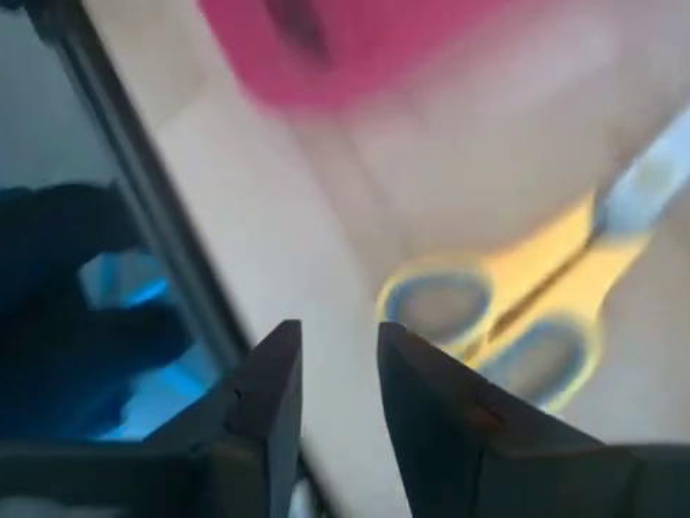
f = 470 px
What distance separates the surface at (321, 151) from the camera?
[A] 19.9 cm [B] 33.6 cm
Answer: A
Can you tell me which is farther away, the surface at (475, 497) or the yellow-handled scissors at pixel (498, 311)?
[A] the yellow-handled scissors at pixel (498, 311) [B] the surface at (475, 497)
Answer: A
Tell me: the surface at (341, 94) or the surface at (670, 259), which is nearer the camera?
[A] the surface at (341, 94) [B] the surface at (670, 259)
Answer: B
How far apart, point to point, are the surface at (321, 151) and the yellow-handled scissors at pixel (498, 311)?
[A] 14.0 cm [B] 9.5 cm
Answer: B
